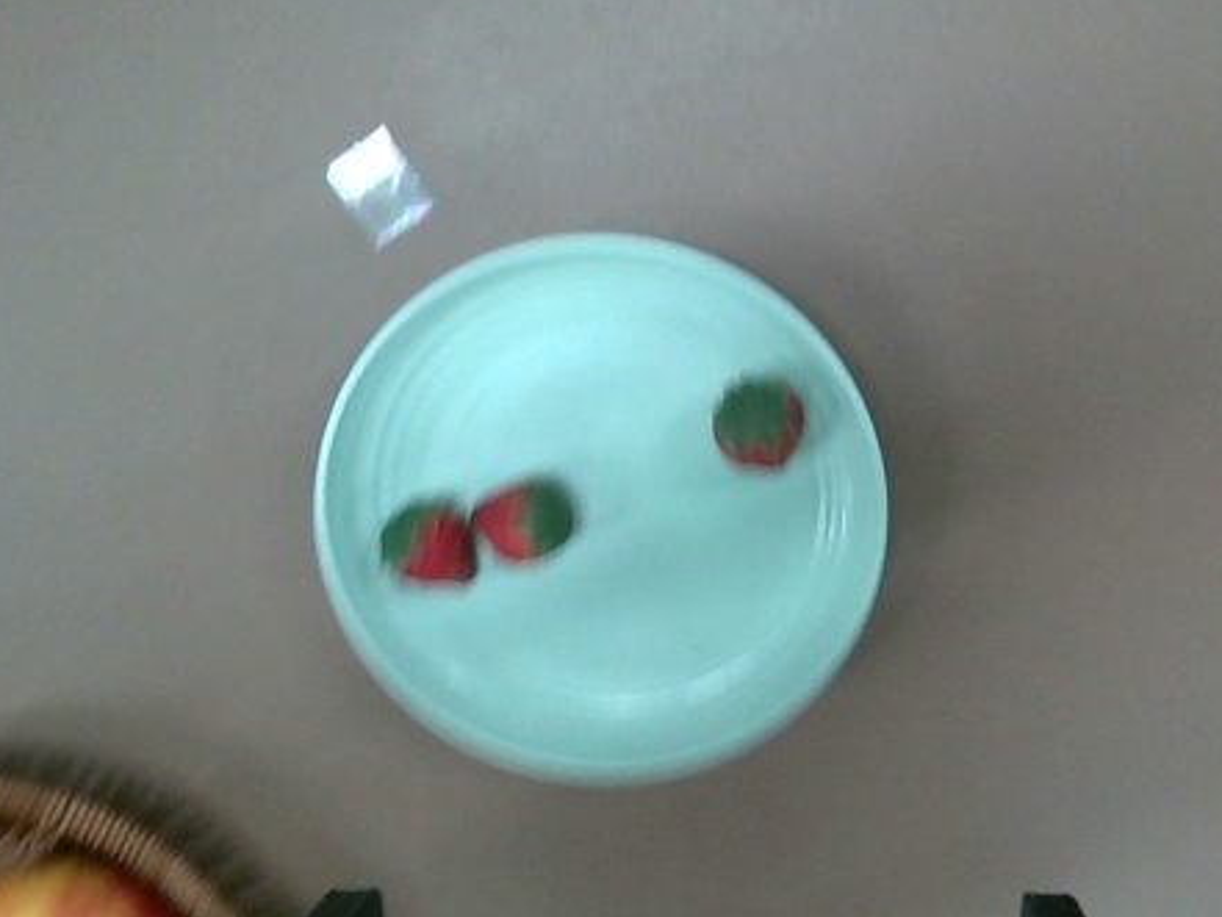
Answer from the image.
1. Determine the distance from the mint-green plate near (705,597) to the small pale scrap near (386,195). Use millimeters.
180
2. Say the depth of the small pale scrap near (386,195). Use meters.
0.363
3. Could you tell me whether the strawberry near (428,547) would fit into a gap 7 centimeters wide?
Yes.
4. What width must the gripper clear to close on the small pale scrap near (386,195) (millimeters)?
26
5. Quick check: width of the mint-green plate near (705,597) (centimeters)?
19.7
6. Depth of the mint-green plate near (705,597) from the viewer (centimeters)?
40.7
